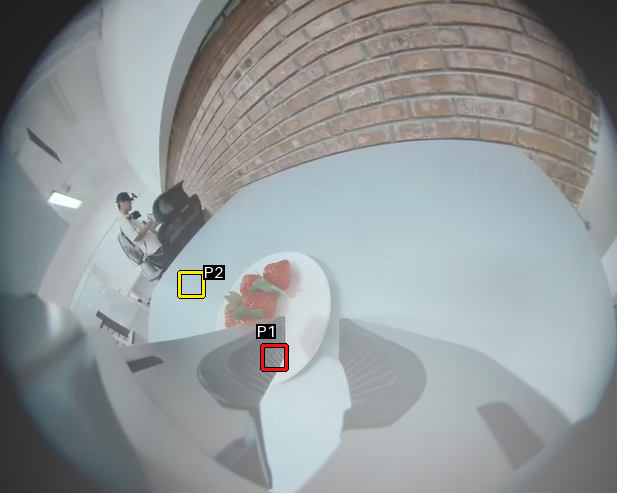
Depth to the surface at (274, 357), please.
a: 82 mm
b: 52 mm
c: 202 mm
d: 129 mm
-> a
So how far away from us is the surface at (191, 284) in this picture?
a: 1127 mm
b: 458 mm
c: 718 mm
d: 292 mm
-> d
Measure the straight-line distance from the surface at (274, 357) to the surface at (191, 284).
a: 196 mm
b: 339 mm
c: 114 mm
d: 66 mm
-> b
